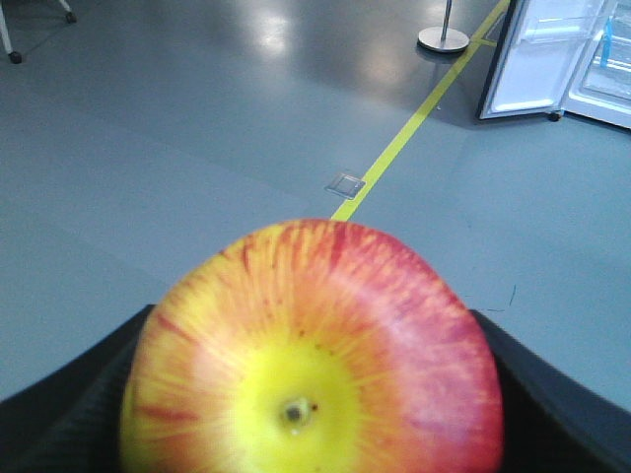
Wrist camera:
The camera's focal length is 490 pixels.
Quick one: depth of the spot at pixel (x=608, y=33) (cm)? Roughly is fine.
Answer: 198cm
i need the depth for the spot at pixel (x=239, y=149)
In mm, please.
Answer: 1980mm
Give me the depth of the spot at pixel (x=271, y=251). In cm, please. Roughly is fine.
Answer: 10cm
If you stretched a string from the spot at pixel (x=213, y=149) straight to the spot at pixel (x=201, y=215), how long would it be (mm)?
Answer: 388mm
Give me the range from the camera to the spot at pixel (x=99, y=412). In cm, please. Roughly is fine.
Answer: 8cm
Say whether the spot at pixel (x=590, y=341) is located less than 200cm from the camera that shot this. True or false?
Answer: True
